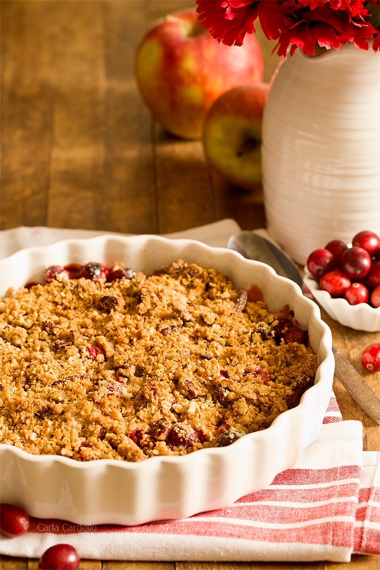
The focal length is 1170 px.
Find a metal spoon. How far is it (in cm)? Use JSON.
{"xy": [293, 273], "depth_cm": 72.1}
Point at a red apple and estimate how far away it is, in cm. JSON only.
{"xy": [190, 71], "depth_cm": 84.2}
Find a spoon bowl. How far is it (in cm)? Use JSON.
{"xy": [265, 254], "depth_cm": 73.0}
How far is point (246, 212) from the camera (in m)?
0.809
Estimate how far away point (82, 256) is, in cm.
68.7
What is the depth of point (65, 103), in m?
0.929
